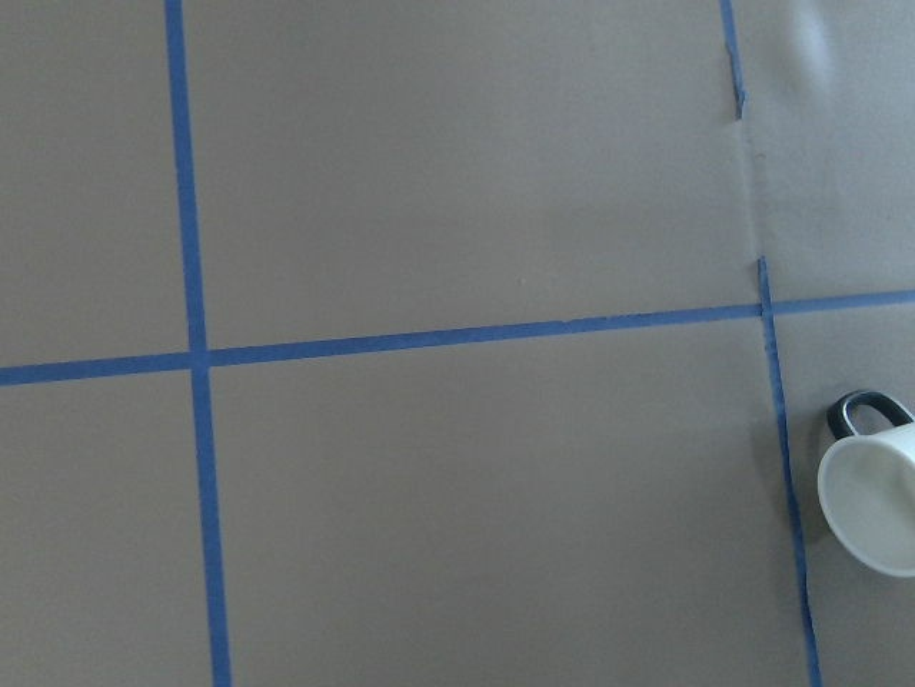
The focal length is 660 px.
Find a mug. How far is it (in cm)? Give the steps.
Pixel: (865, 478)
Opposite edges: (866, 391), (866, 564)
Size in pixels = 564 − 391 = 173 px
Real size ≈ 12.5 cm
Depth = focal length × real size ÷ size in pixels = 660 × 12.5 ÷ 173 = 47.7 cm
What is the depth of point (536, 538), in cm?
43.1
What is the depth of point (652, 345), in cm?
46.7
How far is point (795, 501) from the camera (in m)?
0.487
